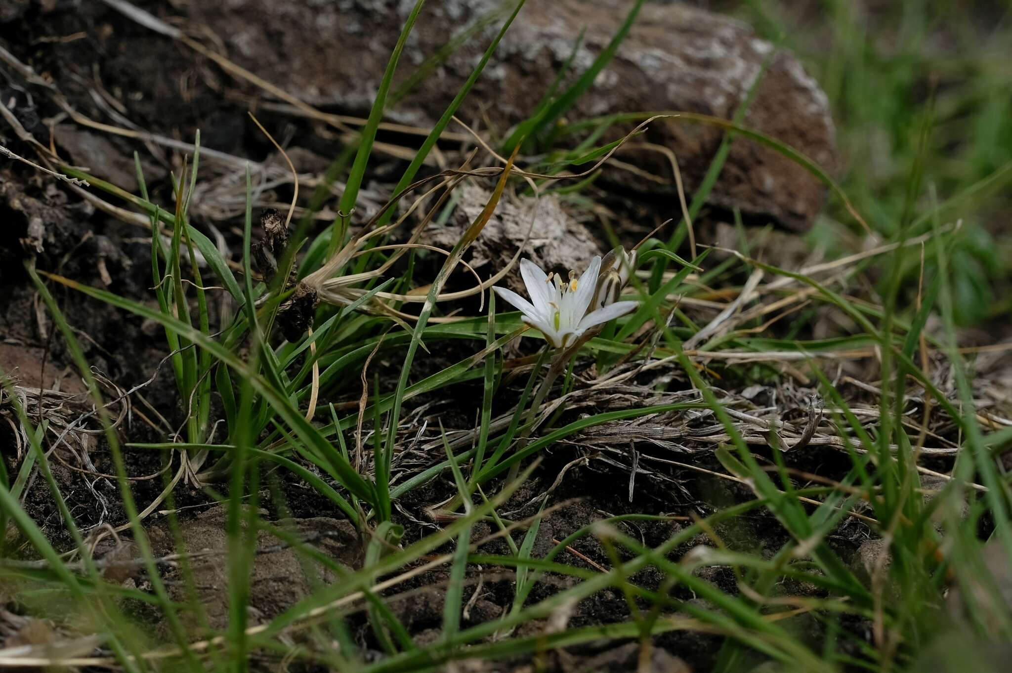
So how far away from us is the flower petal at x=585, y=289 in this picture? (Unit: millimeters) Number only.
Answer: 202
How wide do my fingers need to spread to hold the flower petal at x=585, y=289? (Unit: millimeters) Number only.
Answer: 3
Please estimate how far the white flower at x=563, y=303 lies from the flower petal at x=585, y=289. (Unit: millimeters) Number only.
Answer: 5
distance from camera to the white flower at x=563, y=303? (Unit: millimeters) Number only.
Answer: 201
